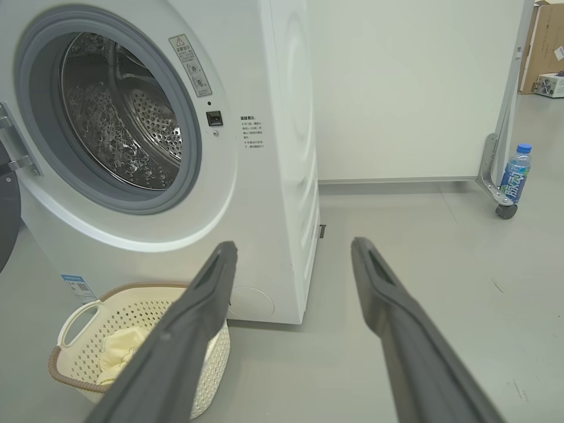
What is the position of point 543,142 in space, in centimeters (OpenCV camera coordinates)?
(129.8, -34.4, 135.9)

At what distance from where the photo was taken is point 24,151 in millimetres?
530

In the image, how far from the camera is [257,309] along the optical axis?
2.021ft

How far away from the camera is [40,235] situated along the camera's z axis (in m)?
0.632

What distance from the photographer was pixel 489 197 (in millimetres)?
1002

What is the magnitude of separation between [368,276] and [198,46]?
395mm

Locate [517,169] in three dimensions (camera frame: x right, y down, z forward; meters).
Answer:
(0.760, -0.136, 0.895)

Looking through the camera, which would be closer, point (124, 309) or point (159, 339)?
point (159, 339)

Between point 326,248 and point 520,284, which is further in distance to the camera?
point 326,248

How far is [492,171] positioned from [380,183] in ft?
1.277

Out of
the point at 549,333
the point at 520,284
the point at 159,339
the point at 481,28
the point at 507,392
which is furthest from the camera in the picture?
the point at 481,28

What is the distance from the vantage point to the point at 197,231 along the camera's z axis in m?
0.552

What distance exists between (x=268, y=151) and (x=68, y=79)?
429mm

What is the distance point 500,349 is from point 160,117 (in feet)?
3.019

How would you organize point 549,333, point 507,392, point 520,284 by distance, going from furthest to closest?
point 520,284
point 549,333
point 507,392

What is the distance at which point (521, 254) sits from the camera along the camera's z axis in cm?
74.3

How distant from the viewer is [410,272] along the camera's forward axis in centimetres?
74.5

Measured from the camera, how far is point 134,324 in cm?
64.5

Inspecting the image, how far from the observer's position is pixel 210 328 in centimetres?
8.3

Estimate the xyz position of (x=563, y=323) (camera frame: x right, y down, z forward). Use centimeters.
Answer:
(57.9, 23.1, 55.4)

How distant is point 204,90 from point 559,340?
78.5 cm

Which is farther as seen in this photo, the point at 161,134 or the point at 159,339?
the point at 161,134

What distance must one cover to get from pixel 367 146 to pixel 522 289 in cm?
61.0
